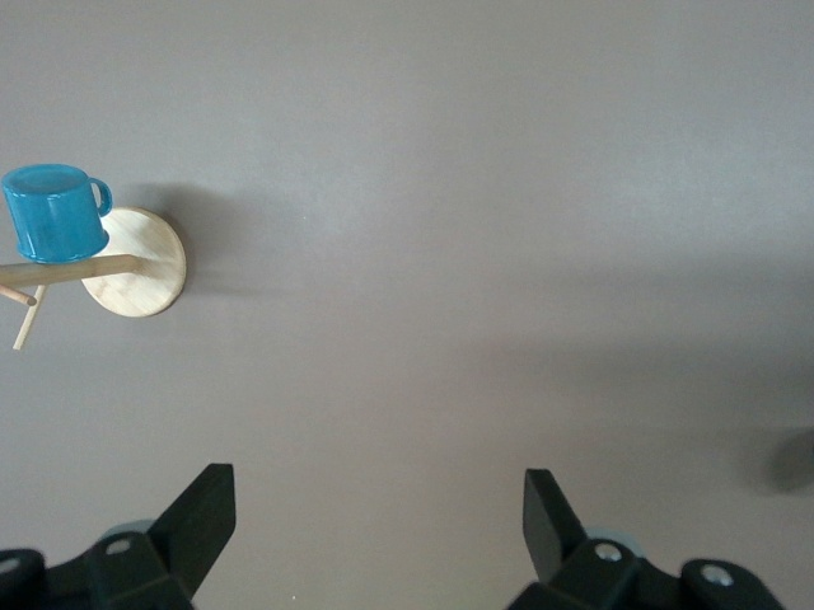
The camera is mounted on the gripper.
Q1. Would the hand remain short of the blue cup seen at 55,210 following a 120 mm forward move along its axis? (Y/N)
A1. Y

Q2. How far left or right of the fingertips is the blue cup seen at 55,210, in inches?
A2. My estimate is 12.0 in left.

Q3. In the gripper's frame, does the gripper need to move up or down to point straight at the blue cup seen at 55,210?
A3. Go up.

